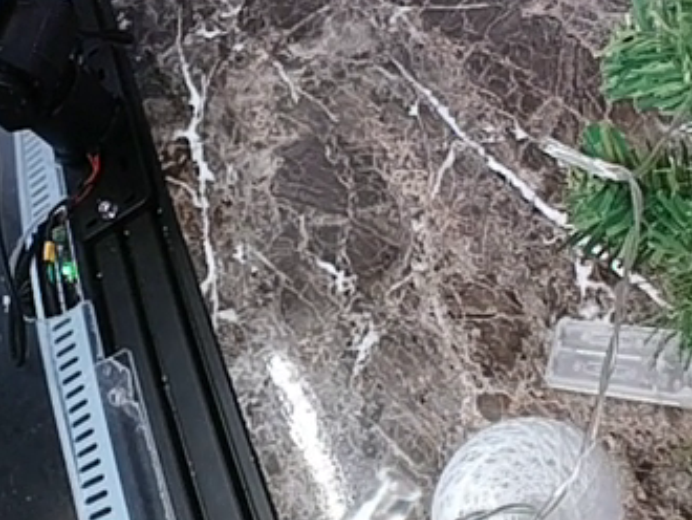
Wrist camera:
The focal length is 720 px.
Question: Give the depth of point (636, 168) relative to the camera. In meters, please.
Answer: That's 0.206 meters.

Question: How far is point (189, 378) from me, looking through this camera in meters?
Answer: Depth: 0.423 meters.

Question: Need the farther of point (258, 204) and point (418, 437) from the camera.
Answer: Point (258, 204) is further.

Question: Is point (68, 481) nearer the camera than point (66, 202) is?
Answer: Yes

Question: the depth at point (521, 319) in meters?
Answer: 0.369 meters from the camera.

